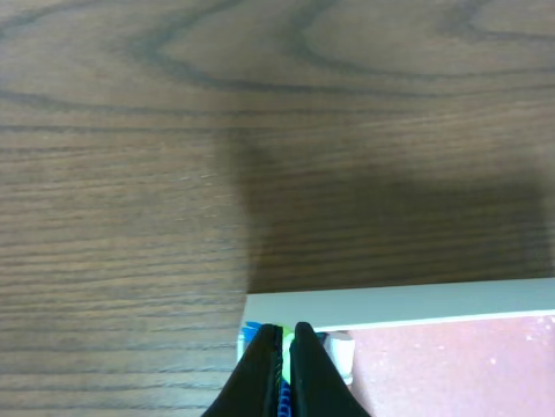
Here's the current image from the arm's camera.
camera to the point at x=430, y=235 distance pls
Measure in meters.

0.229 metres.

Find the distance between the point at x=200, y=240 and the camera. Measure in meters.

0.223 metres.

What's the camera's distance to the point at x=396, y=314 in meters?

0.144 metres.

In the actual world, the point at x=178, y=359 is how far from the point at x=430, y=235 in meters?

0.168 metres.

